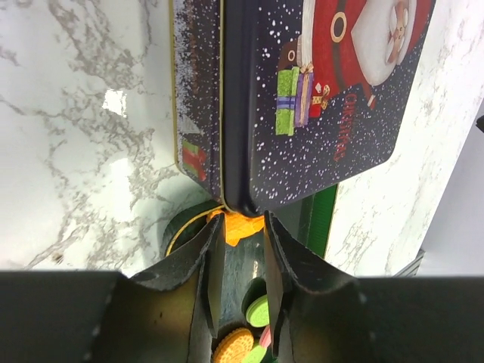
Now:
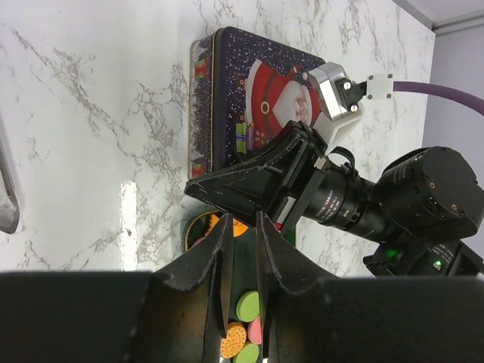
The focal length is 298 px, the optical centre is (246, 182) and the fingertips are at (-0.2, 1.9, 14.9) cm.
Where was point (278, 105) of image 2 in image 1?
[363, 20]
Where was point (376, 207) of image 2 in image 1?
out of view
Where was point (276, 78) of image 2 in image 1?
out of view
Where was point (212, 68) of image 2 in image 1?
out of view
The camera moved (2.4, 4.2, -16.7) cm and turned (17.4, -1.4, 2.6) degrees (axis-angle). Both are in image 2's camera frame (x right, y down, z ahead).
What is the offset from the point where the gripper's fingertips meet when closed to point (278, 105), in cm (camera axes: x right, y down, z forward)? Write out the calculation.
In image 1: (363, 20)
Lens distortion: small
With the camera's turn undone = (363, 20) rotated by (-17.4, 1.4, -2.6) degrees = (354, 118)
Disparity in x = 354 − 278 = 76 px
Pixels from centre = 354 − 246 = 108 px
Depth = (focal length × move right − pixels from centre × move ahead) ÷ disparity = (298 × 2.4 − 108 × (-16.7)) ÷ 76 = (715.2 − (-1803.6)) ÷ 76 = 2518.8 ÷ 76 = 33.1 cm
Right of the camera = (x − centre x) × depth ÷ focal length = (278 − 246) × 33.1 ÷ 298 = 3.6 cm
Down from the camera = (y − centre y) × depth ÷ focal length = (105 − 182) × 33.1 ÷ 298 = -8.6 cm
Offset = (right, down, depth) − fingertips = (3.6, -8.6, 33.1) − (-0.2, 1.9, 14.9) = (3.8, -10.5, 18.2) cm
Is that point where the fingertips would close? no
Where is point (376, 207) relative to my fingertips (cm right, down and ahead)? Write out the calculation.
In image 1: out of view, so can't triangulate
Depth by eye ≈ 27.7 cm
Right of the camera = (x − centre x) × depth ÷ focal length = (376 − 246) × 27.7 ÷ 298 = 12.1 cm
Down from the camera = (y − centre y) × depth ÷ focal length = (207 − 182) × 27.7 ÷ 298 = 2.3 cm
Offset = (right, down, depth) − fingertips = (12.1, 2.3, 27.7) − (-0.2, 1.9, 14.9) = (12.3, 0.4, 12.8) cm
Is that point where the fingertips would close? no
